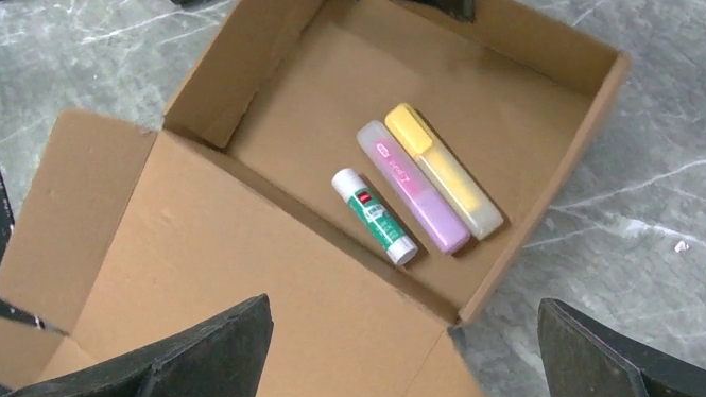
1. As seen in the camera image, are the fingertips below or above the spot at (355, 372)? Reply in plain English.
In the camera image, the fingertips are above the spot at (355, 372).
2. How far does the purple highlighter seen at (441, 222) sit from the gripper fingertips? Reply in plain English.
Straight-line range from the fingertips to the purple highlighter seen at (441, 222): 17.5 cm.
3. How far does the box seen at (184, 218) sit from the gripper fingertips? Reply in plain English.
Straight-line range from the fingertips to the box seen at (184, 218): 23.7 cm.
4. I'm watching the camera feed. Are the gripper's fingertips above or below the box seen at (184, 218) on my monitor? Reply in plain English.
In the shot, the gripper's fingertips are below the box seen at (184, 218).
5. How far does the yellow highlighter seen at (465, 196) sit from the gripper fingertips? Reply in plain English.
Straight-line range from the fingertips to the yellow highlighter seen at (465, 196): 18.4 cm.
